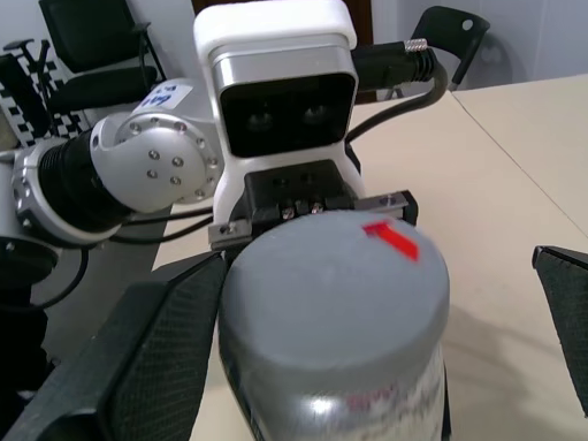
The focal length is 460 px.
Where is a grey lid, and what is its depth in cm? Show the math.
Location: (328, 308)
Edges: (225, 286), (446, 312)
Apparent size = √((446 − 225)² + (312 − 286)²) = 223 px
True size ≈ 4.6 cm
Depth = focal length × true size / apparent size = 460 × 4.6 / 223 = 9.5 cm
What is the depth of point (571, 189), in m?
0.45
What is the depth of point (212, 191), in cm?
23.5
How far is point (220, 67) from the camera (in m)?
0.12
